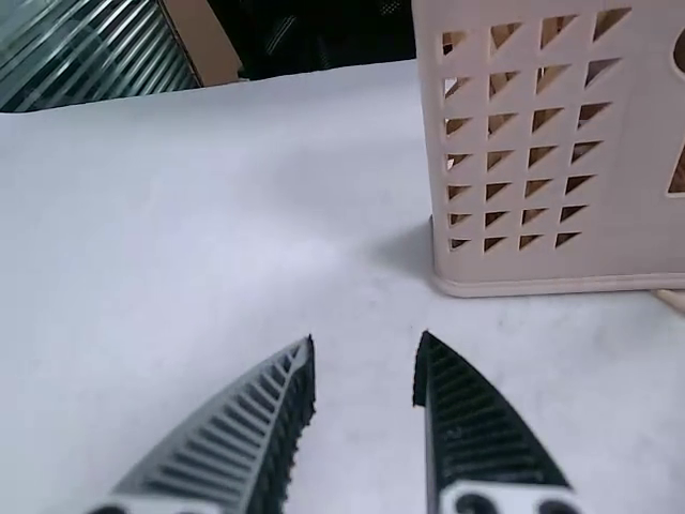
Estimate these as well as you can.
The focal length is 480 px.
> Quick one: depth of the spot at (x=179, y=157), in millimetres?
378 millimetres
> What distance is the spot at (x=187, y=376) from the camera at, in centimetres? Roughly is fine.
24 centimetres
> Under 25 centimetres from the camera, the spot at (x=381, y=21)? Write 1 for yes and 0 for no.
0
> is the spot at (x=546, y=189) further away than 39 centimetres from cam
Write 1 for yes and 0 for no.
0
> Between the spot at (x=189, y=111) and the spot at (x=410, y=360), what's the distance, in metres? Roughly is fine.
0.31 metres
